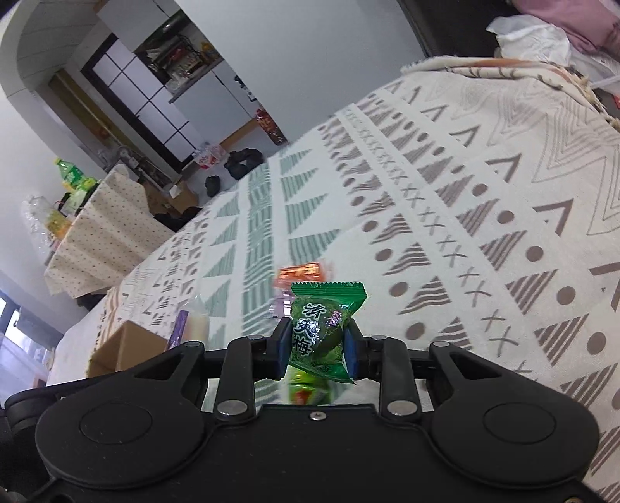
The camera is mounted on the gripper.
Q: What's the distance from my viewpoint to the spot at column 369, row 320?
A. 0.24 m
B. 0.42 m
A: A
Q: Between the spot at column 174, row 213 and the spot at column 194, row 168, which is at greater depth?
A. the spot at column 194, row 168
B. the spot at column 174, row 213
A: A
Q: the spot at column 315, row 257 or the spot at column 256, row 267 nearer to camera
A. the spot at column 315, row 257
B. the spot at column 256, row 267
A: A
Q: Quick one: depth of the spot at column 374, row 391?
A. 0.20 m
B. 0.76 m
C. 1.49 m
D. 0.39 m
A: A
Q: Quick one: depth of the spot at column 308, row 145?
A. 0.07 m
B. 0.14 m
C. 0.52 m
D. 0.27 m
A: C
Q: Estimate the distance that separates the spot at column 369, row 320 and the spot at column 374, row 391.
A. 0.06 m
B. 0.10 m
A: A
Q: Can you measure the spot at column 194, row 168 to the spot at column 174, row 213?
A. 4.22 m
B. 1.00 m
C. 2.05 m
D. 0.49 m
A: B
